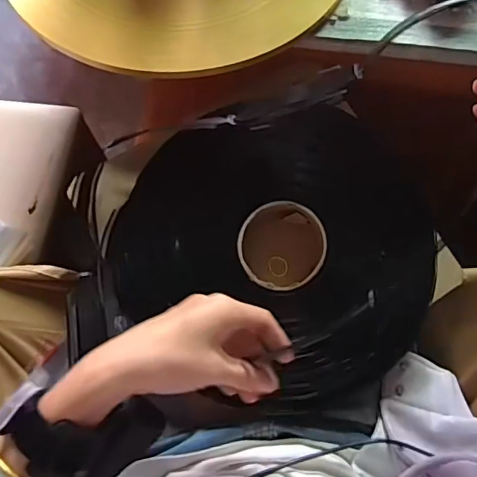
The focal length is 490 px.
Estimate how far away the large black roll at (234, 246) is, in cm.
44.3
